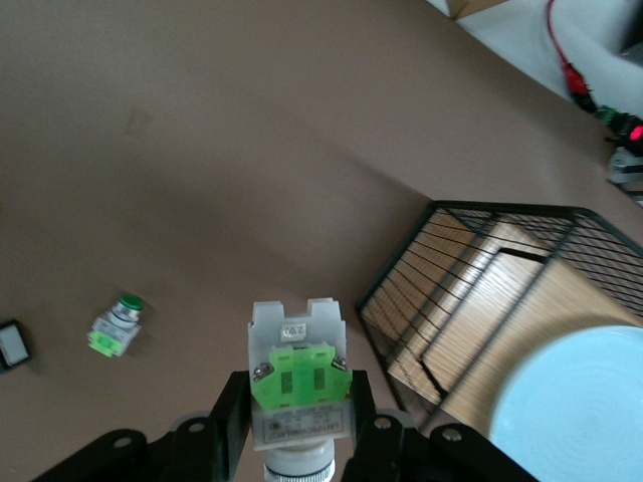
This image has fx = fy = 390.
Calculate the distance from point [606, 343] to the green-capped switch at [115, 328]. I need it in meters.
0.46 m.
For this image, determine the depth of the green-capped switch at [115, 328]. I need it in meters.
0.42 m.
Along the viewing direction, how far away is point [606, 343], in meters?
0.30 m.
